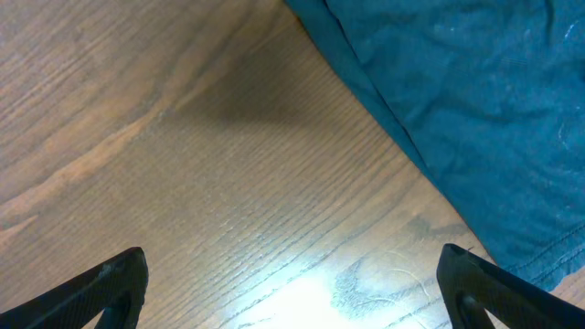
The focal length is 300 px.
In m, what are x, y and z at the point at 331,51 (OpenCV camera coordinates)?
(0.033, -0.088, 0.232)

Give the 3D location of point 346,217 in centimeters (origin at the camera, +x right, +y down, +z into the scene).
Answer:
(4.4, 4.2, 22.9)

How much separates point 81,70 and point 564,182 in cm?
39.0

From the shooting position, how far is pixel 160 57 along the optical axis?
238mm

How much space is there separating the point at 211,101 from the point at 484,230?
0.770 ft

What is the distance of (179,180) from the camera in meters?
0.23

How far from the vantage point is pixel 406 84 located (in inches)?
9.03

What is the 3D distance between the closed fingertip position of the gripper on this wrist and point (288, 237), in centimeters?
13.7

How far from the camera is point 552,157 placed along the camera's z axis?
22.5 cm

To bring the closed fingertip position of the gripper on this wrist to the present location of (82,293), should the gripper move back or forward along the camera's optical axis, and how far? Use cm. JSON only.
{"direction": "back", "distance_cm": 2.7}

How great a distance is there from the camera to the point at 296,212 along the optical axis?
23.0cm

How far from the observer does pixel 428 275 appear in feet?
0.74

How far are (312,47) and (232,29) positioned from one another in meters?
0.07

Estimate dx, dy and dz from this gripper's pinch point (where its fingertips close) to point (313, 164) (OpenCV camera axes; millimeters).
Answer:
(19, -34, 137)

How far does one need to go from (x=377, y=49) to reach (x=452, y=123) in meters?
0.08

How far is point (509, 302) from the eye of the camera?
0.07 metres

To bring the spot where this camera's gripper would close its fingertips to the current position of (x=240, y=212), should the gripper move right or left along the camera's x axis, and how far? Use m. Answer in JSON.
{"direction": "left", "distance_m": 0.038}

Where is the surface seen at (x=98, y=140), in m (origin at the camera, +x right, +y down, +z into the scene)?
(-0.154, -0.019, 0.237)

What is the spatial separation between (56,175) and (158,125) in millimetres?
92

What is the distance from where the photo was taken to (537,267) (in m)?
0.22

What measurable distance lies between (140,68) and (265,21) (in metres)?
0.11

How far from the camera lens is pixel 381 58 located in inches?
9.06
